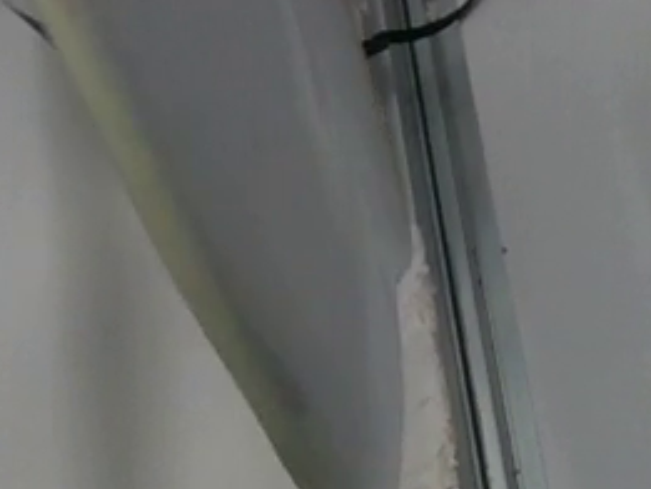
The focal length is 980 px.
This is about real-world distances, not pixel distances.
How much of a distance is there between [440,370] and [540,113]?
0.13 m

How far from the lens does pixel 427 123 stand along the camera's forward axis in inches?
20.23

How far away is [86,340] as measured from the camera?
65.8 cm

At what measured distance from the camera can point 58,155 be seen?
738 millimetres

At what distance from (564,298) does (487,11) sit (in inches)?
6.56

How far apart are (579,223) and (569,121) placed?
0.05m

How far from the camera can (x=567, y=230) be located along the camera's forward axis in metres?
0.44

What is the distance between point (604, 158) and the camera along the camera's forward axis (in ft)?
1.44

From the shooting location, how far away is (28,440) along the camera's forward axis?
2.202ft

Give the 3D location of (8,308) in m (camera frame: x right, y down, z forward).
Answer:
(-0.217, 0.047, 0.730)

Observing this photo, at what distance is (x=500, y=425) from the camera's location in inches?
17.00

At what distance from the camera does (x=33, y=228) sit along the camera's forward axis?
733mm

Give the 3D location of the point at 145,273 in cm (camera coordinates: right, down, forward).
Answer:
(-10.8, 1.9, 63.6)

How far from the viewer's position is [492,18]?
51.0 centimetres

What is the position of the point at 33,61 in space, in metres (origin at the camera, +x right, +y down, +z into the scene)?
(-0.211, -0.132, 0.797)

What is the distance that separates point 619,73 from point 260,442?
26.3 cm

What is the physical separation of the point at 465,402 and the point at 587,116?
145mm
